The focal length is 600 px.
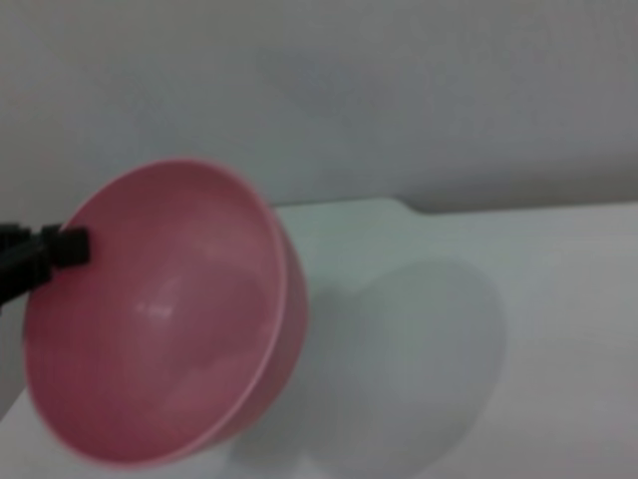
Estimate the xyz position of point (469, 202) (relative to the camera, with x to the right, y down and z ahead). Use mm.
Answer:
(112, -30, 472)

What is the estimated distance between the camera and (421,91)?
0.399 meters

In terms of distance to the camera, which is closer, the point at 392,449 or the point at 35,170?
the point at 392,449

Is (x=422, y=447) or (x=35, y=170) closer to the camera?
(x=422, y=447)

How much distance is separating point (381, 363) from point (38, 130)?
1.439 ft

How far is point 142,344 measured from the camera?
1.169 feet

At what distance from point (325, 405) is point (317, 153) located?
20.6 centimetres

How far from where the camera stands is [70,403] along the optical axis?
31.9 cm

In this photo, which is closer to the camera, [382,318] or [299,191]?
[382,318]

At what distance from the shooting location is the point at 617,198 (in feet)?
1.321

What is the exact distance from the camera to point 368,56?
394mm

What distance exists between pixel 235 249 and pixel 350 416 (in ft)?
0.426

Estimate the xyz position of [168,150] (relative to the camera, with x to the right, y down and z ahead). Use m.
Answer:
(-0.151, -0.087, 0.583)

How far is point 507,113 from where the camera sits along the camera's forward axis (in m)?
0.383

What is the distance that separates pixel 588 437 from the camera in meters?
0.296

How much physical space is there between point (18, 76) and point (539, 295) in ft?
1.621

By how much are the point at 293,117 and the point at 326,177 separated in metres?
0.069

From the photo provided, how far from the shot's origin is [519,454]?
12.15 inches

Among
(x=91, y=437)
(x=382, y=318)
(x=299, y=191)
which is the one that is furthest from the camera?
(x=299, y=191)

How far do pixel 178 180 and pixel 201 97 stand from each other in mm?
187

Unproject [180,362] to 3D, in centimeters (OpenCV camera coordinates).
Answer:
(-8.4, 7.1, 35.3)

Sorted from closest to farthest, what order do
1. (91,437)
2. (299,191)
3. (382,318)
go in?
(91,437)
(382,318)
(299,191)

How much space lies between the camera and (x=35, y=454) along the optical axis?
1.839 feet
